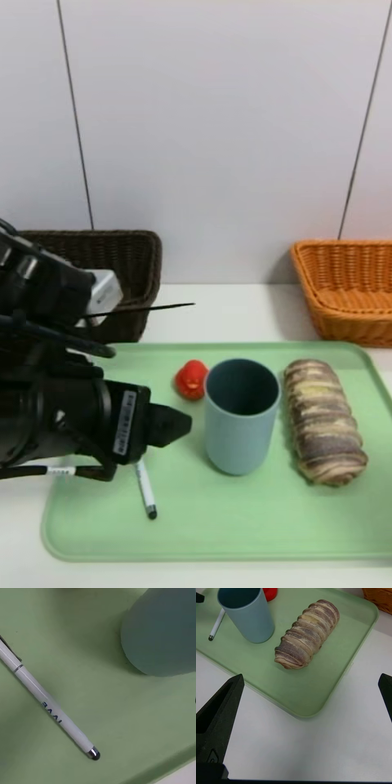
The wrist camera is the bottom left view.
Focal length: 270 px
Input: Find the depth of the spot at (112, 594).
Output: 23.3cm.
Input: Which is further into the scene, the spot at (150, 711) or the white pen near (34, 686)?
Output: The spot at (150, 711).
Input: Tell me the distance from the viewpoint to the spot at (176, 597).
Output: 14.4cm.
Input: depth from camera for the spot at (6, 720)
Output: 19.5cm.
